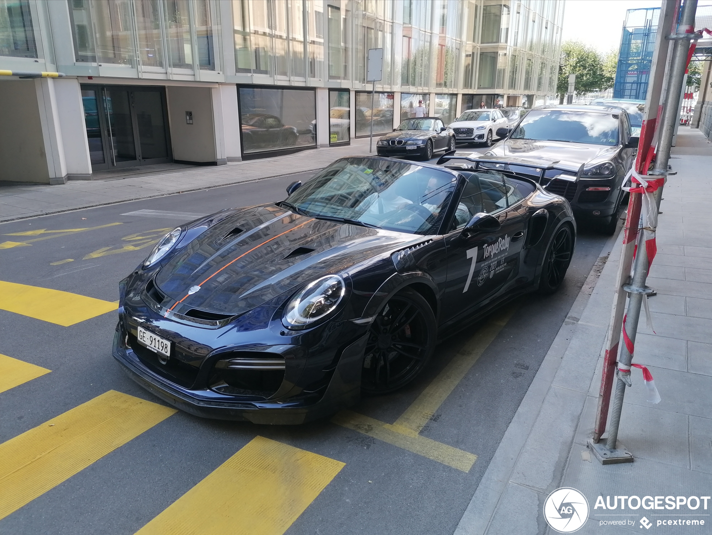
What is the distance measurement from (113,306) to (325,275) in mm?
2878

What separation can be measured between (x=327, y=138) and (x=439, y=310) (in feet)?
69.1

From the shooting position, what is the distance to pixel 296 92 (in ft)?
70.2

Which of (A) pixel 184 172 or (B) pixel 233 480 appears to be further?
(A) pixel 184 172

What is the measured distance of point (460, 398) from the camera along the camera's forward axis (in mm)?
3705

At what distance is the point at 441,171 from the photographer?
4.43 m

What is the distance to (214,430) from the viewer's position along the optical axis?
3.20 m

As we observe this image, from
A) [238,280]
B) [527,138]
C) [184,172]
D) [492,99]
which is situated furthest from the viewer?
[492,99]

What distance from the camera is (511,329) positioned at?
16.1 feet

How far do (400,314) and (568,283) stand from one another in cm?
346

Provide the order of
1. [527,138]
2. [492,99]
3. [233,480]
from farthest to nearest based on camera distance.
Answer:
[492,99] > [527,138] > [233,480]

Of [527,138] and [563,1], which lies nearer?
[527,138]

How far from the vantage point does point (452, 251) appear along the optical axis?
12.9 feet

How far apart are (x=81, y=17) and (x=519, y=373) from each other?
1401cm

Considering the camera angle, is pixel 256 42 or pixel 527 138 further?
pixel 256 42

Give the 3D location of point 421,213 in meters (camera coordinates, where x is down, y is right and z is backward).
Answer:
(-0.41, 0.50, -4.11)

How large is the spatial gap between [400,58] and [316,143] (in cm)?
1037

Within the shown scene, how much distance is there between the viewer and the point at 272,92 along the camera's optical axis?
1997 centimetres

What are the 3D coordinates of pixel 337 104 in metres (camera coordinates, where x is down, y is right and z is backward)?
(-7.39, -0.84, -24.50)

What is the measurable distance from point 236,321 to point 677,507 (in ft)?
7.90

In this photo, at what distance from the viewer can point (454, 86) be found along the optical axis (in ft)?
126

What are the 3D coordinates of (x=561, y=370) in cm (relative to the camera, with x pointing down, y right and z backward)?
(76, 152, -402)

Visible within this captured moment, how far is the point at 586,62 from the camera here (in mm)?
68188
